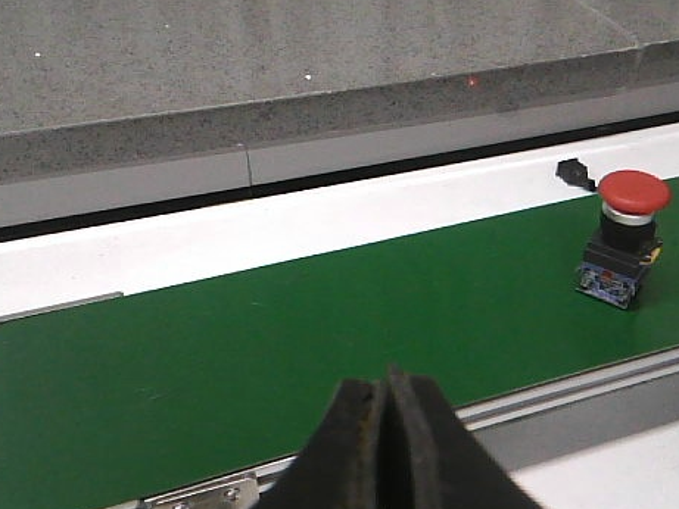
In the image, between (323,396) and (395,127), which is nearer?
(323,396)

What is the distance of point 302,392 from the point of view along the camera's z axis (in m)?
0.39

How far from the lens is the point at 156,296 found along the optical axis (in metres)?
0.46

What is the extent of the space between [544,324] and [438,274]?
0.250 feet

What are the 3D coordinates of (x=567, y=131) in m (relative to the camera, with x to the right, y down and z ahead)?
(0.229, -0.123, 0.715)

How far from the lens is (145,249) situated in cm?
60.7

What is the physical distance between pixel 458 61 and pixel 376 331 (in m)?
0.32

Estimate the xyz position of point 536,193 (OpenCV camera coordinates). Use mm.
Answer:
(179, -55, 646)

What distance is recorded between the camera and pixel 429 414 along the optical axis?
10.2cm

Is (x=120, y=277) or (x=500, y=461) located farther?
(x=120, y=277)

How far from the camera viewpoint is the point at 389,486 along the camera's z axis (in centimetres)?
10.9

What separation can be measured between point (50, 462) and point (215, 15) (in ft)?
1.73

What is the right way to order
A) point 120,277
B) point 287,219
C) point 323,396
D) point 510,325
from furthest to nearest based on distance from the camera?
point 287,219 > point 120,277 > point 510,325 > point 323,396

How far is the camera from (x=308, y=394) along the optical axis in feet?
1.28

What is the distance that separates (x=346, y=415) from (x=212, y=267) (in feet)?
1.62

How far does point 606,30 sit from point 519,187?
18.5cm

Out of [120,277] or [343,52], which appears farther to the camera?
[343,52]

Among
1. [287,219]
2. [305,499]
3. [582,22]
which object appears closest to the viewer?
[305,499]

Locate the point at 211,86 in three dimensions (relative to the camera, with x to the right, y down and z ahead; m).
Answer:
(-0.108, -0.143, 0.624)

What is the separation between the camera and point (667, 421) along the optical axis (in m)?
0.44

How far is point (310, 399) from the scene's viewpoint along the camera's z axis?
38.7 cm

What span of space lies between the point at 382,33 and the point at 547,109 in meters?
0.18

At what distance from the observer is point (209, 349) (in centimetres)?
42.0
